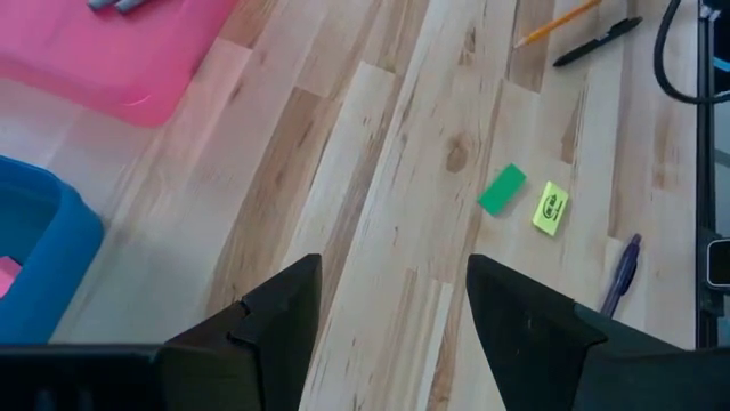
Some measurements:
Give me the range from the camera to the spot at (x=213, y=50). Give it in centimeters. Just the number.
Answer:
30.9
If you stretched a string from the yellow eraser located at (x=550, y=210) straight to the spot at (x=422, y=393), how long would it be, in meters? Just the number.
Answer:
0.189
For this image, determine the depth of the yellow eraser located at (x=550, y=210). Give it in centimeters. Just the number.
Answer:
32.6
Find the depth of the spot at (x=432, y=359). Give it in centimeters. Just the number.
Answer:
27.6
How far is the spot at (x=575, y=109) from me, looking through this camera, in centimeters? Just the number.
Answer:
36.8
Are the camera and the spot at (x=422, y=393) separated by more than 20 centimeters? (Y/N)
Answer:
Y.
